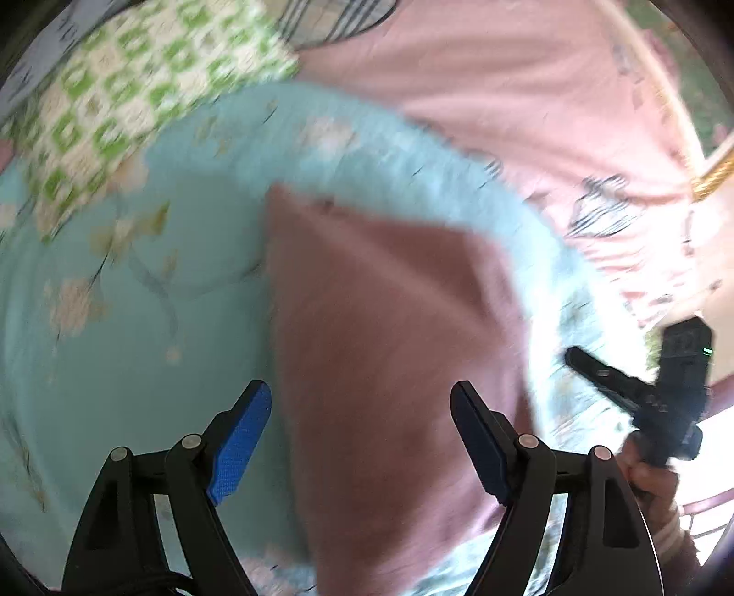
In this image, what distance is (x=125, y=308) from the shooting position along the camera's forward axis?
155 mm

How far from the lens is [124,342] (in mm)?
148

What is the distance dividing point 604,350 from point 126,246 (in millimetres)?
738

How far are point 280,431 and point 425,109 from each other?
0.40m

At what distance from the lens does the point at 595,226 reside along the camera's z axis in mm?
414

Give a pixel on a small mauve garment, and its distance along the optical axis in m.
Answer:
(390,330), 0.176 m

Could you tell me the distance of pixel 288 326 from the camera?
0.18 meters

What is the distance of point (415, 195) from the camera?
1.002ft

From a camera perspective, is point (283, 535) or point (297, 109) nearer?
point (283, 535)

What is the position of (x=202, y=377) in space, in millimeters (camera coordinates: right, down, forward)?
(-111, 48, 168)

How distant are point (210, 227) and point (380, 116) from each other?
0.26 m

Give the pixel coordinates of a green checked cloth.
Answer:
(129, 110)

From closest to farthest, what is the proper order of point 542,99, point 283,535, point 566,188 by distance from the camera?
point 283,535, point 542,99, point 566,188

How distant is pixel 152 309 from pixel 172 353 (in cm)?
3.7

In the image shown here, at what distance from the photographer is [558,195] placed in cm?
37.9

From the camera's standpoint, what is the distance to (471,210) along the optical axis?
0.32 metres

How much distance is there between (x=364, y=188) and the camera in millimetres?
297

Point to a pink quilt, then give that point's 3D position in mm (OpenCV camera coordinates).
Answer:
(528, 92), at (198, -259, 220)

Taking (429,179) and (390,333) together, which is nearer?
(390,333)

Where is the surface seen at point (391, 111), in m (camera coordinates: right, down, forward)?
(0.039, -0.272, 0.323)
